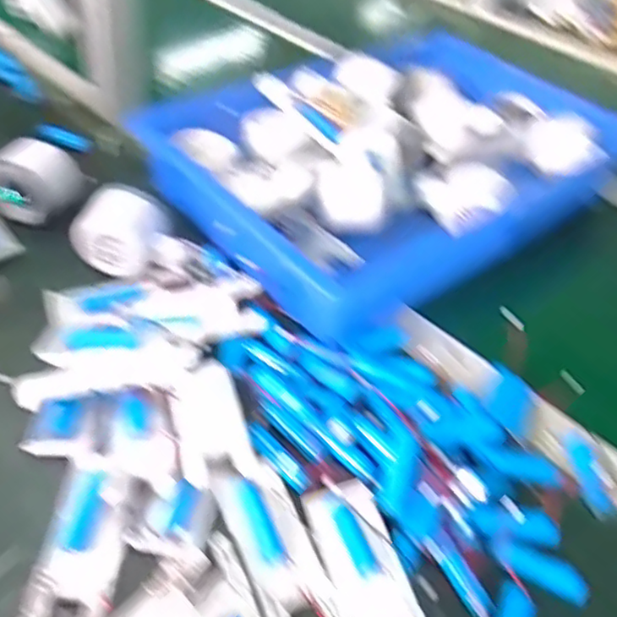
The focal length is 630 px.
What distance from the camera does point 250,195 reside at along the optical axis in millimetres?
521

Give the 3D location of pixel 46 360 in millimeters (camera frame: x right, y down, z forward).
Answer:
(-178, 35, 427)

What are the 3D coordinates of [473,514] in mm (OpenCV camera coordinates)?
(100, 124, 385)

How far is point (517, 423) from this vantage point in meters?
0.451

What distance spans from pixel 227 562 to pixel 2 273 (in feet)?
1.019

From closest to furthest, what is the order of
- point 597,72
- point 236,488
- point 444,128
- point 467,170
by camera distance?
point 236,488
point 467,170
point 444,128
point 597,72

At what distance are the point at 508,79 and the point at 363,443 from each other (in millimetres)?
492

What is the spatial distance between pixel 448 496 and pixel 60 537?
0.752ft

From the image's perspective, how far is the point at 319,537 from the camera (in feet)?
1.231

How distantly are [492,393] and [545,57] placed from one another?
70.0 cm

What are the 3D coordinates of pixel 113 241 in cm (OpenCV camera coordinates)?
(-15.6, -5.4, 50.2)

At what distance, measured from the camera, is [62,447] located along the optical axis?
1.310 ft

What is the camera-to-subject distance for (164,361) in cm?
43.4

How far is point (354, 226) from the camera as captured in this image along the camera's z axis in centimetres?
56.0

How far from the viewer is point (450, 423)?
436 mm

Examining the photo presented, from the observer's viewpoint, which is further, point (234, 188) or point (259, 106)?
point (259, 106)

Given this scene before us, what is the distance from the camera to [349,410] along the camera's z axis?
436 millimetres

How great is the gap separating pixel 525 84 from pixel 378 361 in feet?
1.354

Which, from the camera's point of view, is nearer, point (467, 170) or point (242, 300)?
point (242, 300)

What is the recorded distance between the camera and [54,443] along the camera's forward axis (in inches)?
15.71

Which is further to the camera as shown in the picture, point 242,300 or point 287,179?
point 287,179

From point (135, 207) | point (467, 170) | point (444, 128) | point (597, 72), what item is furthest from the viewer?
point (597, 72)

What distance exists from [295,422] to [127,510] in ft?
0.388
